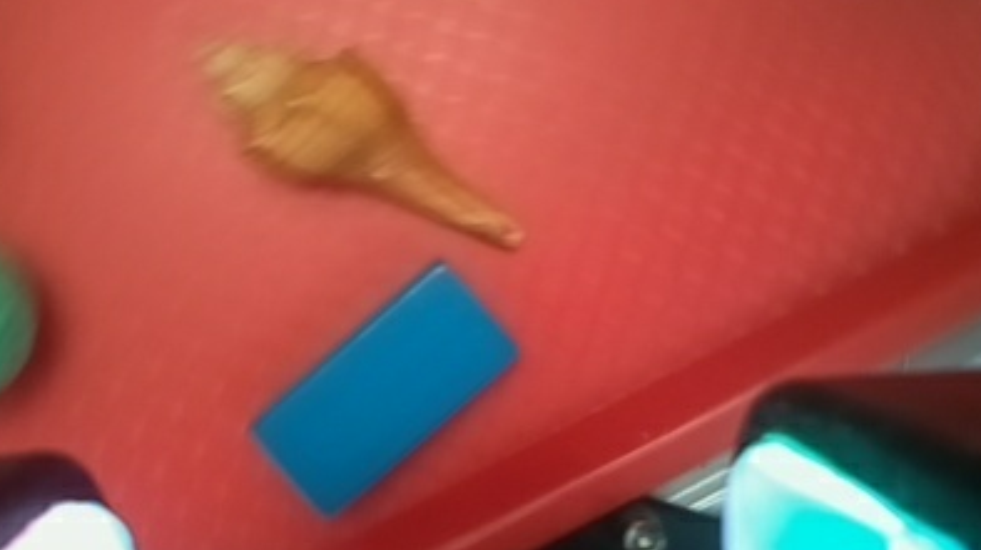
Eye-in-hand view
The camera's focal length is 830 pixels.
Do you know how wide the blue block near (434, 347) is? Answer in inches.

roughly 1.1 in

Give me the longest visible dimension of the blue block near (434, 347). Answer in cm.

5.9 cm, roughly.

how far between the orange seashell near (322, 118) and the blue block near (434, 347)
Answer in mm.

Straight line: 59 mm.

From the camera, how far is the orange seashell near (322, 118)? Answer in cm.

Maybe 18.1 cm.

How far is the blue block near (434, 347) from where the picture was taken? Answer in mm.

Estimated at 192 mm.

